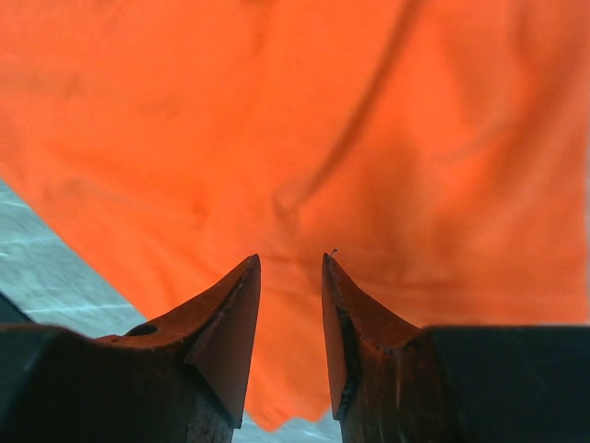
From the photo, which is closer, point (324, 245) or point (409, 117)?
point (409, 117)

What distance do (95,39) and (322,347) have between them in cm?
20.2

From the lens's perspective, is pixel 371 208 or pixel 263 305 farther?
pixel 263 305

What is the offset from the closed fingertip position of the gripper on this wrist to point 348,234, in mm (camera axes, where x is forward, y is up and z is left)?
(39, 11, -29)

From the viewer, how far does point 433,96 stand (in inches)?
6.20

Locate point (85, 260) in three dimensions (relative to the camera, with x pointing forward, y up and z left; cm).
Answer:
(21.2, -2.4, 12.8)

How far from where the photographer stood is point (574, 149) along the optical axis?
0.537 feet

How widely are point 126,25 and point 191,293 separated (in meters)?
0.141

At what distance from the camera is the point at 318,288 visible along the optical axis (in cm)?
20.6

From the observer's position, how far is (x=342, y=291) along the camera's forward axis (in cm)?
10.4

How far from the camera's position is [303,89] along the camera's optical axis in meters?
0.158

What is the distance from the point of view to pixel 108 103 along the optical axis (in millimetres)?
169

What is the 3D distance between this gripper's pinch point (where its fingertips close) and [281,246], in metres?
0.047

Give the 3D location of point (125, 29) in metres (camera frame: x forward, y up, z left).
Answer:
(0.154, 0.082, 0.076)

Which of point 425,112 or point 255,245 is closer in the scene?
point 425,112

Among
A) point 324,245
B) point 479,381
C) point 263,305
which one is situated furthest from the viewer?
point 263,305

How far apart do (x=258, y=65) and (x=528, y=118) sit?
0.121 m

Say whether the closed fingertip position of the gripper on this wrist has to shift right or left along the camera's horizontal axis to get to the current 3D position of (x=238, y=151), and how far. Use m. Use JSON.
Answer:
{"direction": "left", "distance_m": 0.026}

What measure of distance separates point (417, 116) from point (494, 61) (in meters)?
0.037

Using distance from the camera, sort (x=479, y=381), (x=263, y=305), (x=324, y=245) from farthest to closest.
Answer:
1. (x=263, y=305)
2. (x=324, y=245)
3. (x=479, y=381)

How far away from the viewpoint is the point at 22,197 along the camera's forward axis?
7.72 inches

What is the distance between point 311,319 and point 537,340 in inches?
7.54

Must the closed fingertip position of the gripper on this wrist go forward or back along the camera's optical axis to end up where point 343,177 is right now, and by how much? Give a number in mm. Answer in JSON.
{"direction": "forward", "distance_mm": 25}

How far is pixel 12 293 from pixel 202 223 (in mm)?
142

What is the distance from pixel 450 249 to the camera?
189 mm

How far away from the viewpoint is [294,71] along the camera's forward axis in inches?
6.10

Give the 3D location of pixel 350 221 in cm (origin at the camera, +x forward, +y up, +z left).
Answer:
(18.5, -0.1, -2.5)
